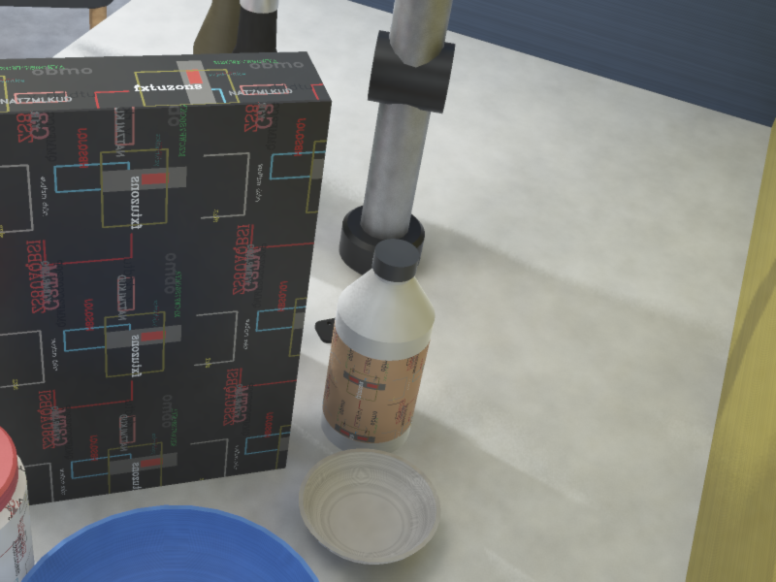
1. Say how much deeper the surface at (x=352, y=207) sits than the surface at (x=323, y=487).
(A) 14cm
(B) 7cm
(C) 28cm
(C) 28cm
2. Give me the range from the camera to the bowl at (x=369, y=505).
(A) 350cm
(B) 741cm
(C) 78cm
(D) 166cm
(C) 78cm
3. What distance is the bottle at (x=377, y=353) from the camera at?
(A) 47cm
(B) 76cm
(B) 76cm
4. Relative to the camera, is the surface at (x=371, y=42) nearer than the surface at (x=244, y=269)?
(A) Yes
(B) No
(B) No
